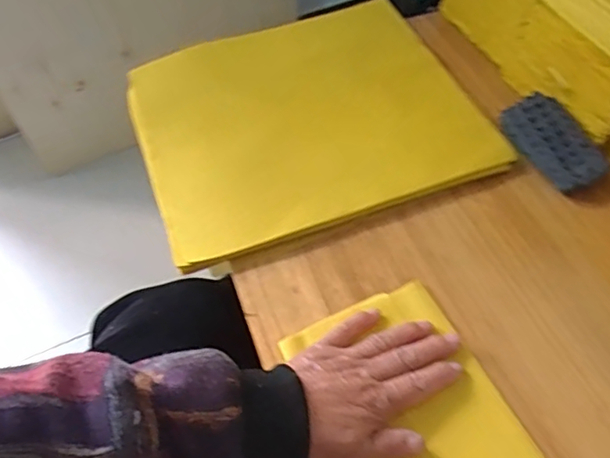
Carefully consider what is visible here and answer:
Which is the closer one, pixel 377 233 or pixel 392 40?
pixel 377 233

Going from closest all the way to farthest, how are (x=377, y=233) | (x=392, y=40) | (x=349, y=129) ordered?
(x=377, y=233), (x=349, y=129), (x=392, y=40)

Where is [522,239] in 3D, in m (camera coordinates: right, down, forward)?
(0.191, 0.009, 0.469)

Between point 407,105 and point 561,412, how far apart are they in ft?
1.052

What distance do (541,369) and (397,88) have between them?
1.030 feet

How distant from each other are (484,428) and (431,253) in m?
0.155

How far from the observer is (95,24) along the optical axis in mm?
1001

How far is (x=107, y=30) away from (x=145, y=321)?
2.479ft

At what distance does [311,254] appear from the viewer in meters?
0.472

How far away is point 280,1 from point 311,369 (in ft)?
3.109

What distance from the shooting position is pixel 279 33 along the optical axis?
634 millimetres

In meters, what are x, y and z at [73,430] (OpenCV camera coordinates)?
(-0.124, 0.108, 0.293)

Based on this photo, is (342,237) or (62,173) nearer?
(342,237)

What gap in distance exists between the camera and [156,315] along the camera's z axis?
1.481ft

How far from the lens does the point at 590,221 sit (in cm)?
46.9

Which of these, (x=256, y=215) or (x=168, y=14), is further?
(x=168, y=14)

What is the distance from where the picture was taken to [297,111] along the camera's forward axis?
0.563 m

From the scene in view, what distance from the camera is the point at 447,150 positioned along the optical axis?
1.695ft

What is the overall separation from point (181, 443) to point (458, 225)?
0.296 m

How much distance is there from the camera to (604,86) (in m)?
0.481

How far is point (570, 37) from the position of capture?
19.66 inches

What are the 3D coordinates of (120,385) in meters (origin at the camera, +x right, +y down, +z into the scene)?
(-0.104, 0.089, 0.308)

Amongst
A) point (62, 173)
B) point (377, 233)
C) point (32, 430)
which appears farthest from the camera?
point (62, 173)
